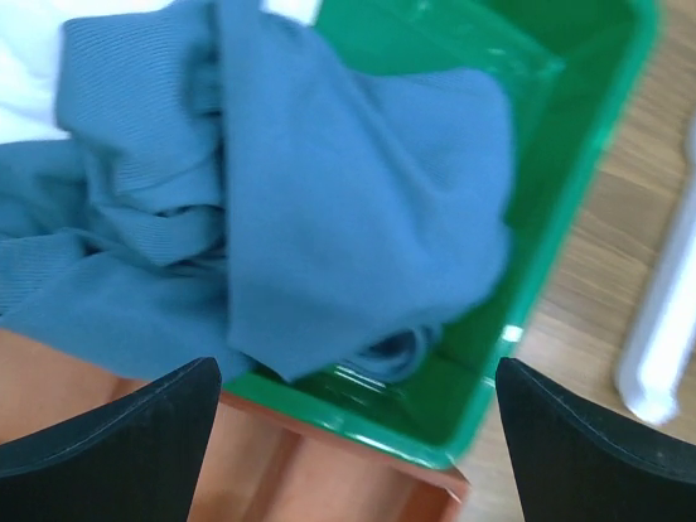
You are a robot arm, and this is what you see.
sideways move to the cloth located at column 275, row 207 (m; count right as positive)	-0.03
the cloth located at column 275, row 207 distance along gripper axis (m)	0.07
